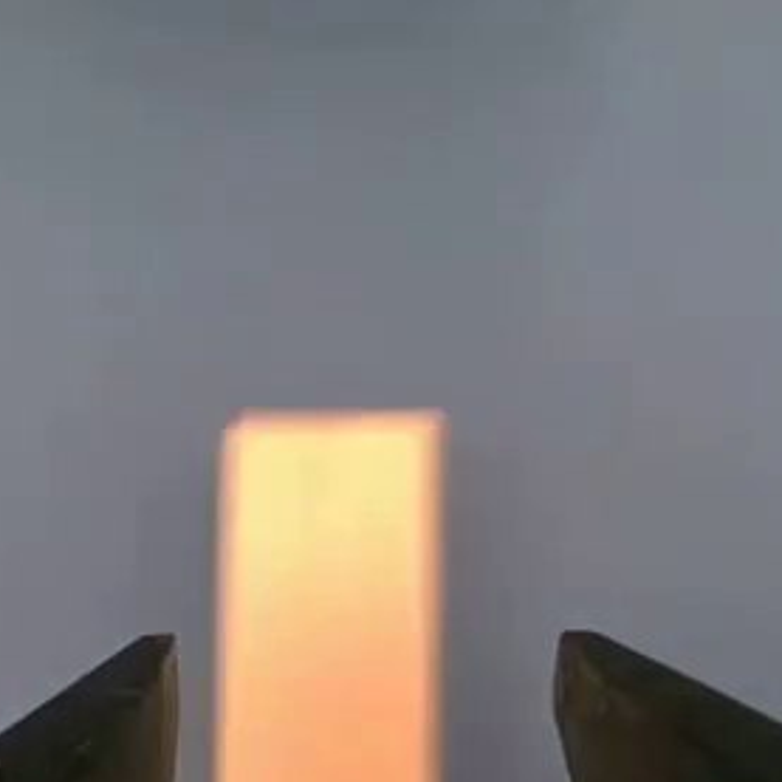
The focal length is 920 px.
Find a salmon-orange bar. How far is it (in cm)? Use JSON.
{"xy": [328, 678], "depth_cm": 12.7}
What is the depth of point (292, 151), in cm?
15.6
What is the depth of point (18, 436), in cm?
15.6
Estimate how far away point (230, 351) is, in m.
0.153
